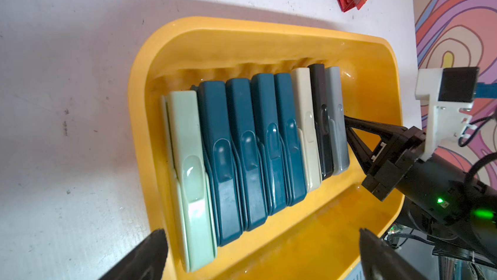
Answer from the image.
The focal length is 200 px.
Which direction, right or left, in the image should the pale green pliers at <190, 170> be carried to place it onto the grey pliers at <336, 120>?
A. right
B. left
A. right
If this image were mirrored left-to-right, would the pale green pliers at <190, 170> then be to the left or right of the grey pliers at <336, 120>?
A. left
B. right
B. right
